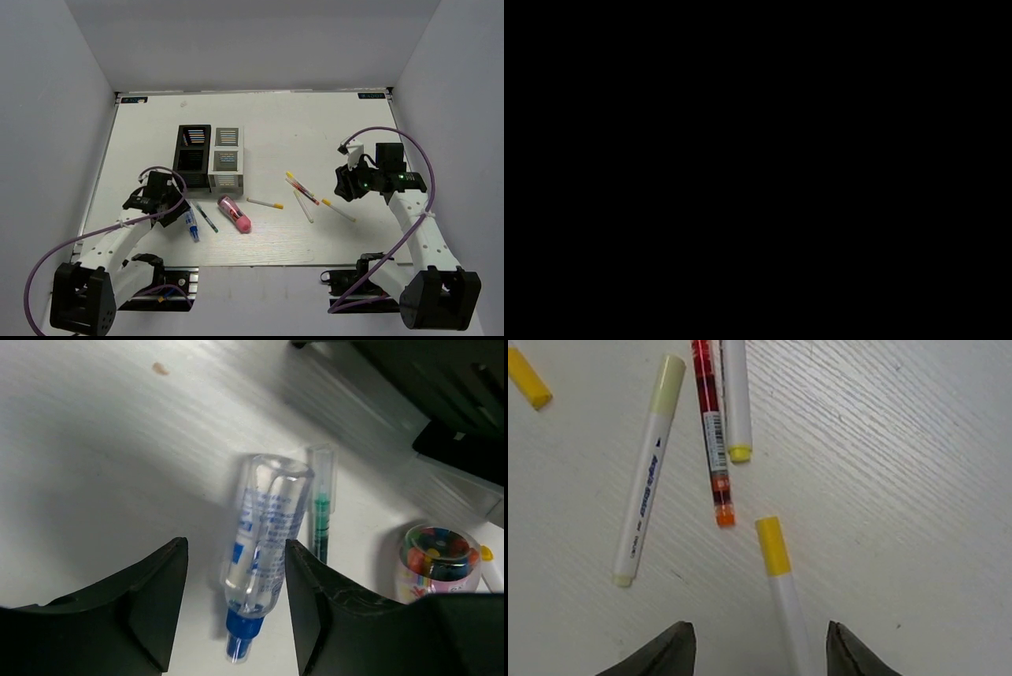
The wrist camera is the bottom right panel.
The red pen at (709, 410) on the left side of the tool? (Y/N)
Y
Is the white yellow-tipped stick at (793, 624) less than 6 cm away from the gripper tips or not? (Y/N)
N
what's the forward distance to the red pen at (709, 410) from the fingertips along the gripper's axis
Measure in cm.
14.2 cm
